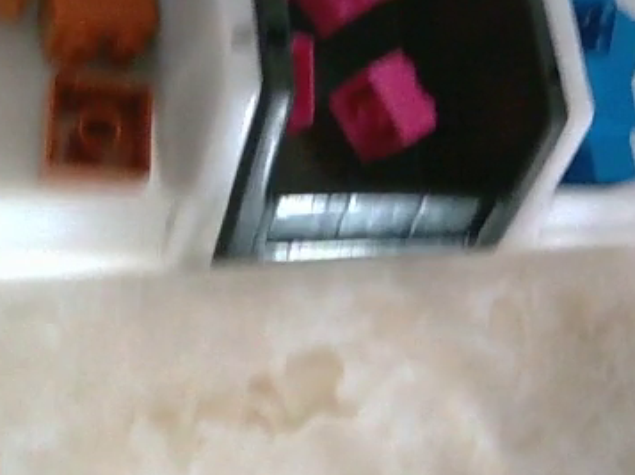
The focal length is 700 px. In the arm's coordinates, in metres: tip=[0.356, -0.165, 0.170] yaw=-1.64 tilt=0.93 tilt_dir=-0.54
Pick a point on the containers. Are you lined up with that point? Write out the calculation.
Containers: at (203, 164)
Spot straight below the gripper: (80, 434)
Gap right in the picture ≈ 0.012 m
Gap up in the picture ≈ 0.073 m
Picture right, in the arm's axes = (cos(yaw), sin(yaw)) = (cos(-1.64), sin(-1.64)) = (-0.069, -0.998)
Picture up, in the arm's axes = (-sin(yaw), cos(yaw)) = (0.998, -0.069)
Move = gap right · picture right + gap up · picture up = 0.012 · (-0.069, -0.998) + 0.073 · (0.998, -0.069) = (0.072, -0.017) m
Target = tip + move = (0.356, -0.165) + (0.072, -0.017) = (0.428, -0.182) m
Length of the move = √(0.072² + (-0.017)²) = 0.074 m
Lined up (within 0.02 m)? 0.074 ≥ 0.02, so no
